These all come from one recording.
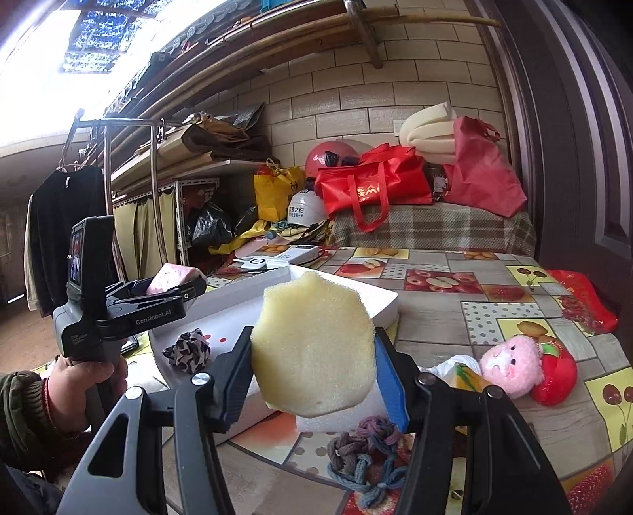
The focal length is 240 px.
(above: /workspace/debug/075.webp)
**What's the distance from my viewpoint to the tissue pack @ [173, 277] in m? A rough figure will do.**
about 0.24 metres

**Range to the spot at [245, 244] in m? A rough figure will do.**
about 1.14 metres

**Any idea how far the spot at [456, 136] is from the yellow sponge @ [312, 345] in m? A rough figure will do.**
about 0.83 metres

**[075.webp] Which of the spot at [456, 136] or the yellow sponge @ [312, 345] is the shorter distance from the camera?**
the yellow sponge @ [312, 345]

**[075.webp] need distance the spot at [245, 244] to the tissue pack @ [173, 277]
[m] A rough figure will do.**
about 0.92 metres

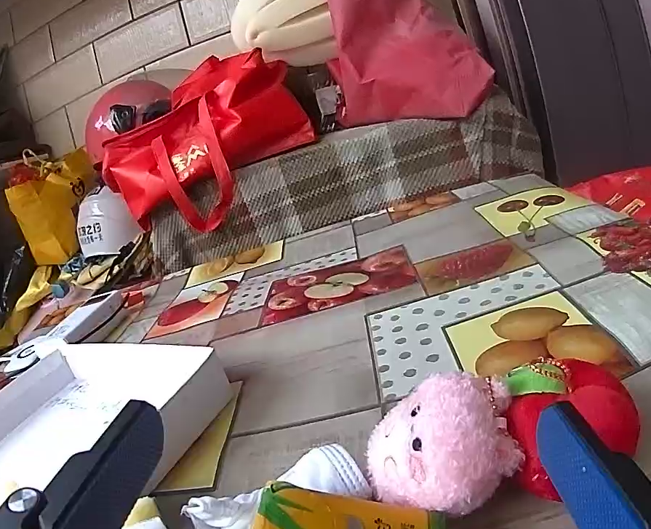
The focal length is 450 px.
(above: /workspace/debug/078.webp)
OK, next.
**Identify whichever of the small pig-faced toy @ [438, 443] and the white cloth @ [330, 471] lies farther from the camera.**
the white cloth

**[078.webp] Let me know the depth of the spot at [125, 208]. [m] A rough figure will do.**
about 0.92 metres

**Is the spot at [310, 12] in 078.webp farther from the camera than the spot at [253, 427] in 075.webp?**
yes

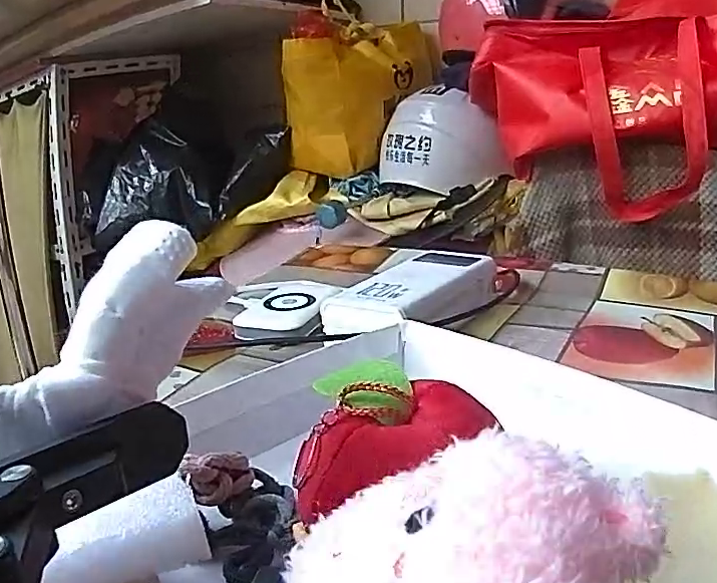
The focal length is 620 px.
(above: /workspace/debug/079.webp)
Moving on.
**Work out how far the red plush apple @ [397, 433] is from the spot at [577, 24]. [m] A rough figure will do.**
about 0.63 metres

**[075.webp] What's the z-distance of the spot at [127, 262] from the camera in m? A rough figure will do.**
about 1.37 metres

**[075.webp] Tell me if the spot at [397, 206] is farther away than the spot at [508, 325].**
yes

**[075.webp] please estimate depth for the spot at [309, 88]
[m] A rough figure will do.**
about 1.04 metres

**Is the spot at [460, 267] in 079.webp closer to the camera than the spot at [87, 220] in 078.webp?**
yes

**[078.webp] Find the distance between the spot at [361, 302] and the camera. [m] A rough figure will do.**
about 0.41 metres

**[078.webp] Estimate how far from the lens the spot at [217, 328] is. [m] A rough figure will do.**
about 0.46 metres

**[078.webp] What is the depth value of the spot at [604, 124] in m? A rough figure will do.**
about 0.68 metres

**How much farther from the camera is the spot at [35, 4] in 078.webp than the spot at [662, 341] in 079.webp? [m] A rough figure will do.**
0.57 metres

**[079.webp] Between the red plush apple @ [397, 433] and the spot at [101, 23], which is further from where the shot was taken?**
the spot at [101, 23]

